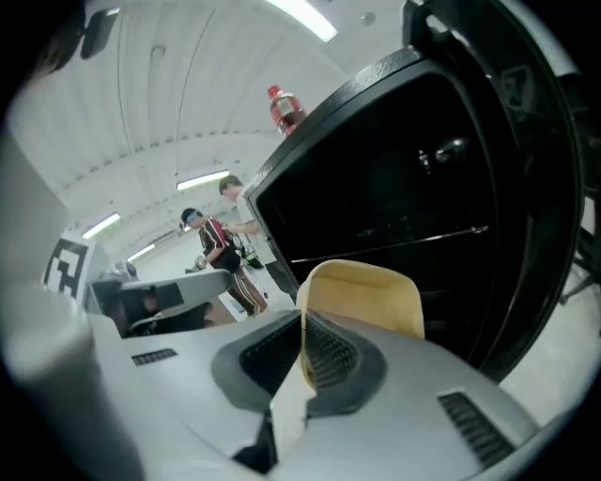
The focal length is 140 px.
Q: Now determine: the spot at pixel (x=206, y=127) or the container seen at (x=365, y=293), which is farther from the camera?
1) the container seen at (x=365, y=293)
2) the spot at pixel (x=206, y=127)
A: 2
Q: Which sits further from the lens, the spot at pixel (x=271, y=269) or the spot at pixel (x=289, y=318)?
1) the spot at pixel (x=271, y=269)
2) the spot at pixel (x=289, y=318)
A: 1
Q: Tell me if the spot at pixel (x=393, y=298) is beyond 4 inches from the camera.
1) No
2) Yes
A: 2
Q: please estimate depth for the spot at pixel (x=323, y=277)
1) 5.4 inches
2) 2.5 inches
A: 1
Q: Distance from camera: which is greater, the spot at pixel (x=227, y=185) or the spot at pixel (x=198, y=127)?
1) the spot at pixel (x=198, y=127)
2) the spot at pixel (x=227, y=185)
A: 1
